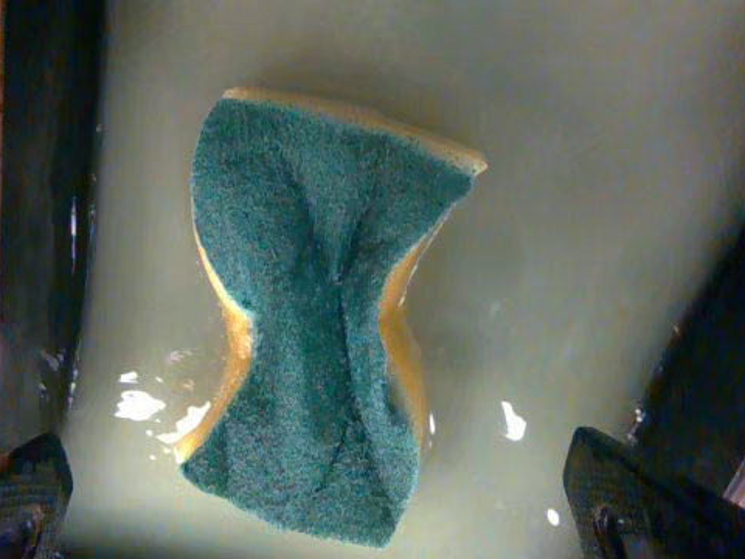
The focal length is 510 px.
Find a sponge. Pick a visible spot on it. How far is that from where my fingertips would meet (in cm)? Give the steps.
Where the fingertips would meet: pixel (320, 459), depth ≈ 9.5 cm
Sponge: pixel (328, 187), depth ≈ 11.9 cm
Forward = object depth - fingertip depth = 11.9 - 9.5 = 2.4 cm
Right of the fingertips ≈ 0.2 cm
Down from the fingertips ≈ -5.6 cm
Distance = √(forward² + right² + down²) = √(2.4² + 0.2² + (-5.6)²) = 6.1 cm
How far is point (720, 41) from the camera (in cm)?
12.9
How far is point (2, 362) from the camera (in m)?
0.140
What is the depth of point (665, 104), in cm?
13.4
